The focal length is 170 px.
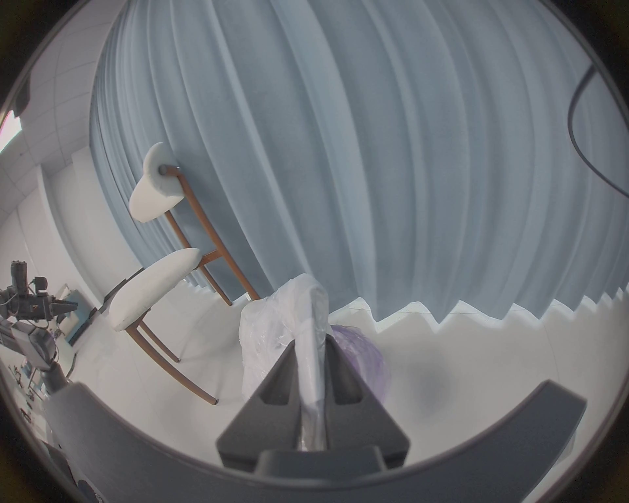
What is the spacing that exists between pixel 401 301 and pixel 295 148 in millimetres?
559

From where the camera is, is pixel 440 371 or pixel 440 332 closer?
pixel 440 371

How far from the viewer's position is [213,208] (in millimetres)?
583

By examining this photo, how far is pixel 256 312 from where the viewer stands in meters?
0.11

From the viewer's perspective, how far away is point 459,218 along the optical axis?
0.909 ft

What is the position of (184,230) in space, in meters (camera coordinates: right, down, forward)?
(-0.604, -0.099, 0.675)

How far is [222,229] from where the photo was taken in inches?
24.52

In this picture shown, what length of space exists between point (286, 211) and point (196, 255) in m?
0.33

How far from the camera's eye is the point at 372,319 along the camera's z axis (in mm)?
583

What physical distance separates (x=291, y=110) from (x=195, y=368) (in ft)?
3.32

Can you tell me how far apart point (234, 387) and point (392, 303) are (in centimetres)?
63.2

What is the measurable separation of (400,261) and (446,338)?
0.30 m

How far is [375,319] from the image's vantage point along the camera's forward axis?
52.8 cm

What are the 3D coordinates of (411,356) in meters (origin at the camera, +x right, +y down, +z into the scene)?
(0.299, 0.316, 0.417)

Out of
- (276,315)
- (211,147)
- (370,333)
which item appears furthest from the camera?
(370,333)

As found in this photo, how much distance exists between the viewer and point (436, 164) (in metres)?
0.28

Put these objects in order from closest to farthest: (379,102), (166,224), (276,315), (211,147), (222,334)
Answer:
(276,315)
(379,102)
(211,147)
(222,334)
(166,224)

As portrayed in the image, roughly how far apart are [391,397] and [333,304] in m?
0.36

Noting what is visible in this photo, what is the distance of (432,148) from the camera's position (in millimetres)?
273

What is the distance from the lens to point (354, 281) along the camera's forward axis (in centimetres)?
60.4

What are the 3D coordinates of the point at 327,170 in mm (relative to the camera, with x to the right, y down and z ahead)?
(39, -218, 423)

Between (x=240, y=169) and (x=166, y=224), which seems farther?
(x=166, y=224)
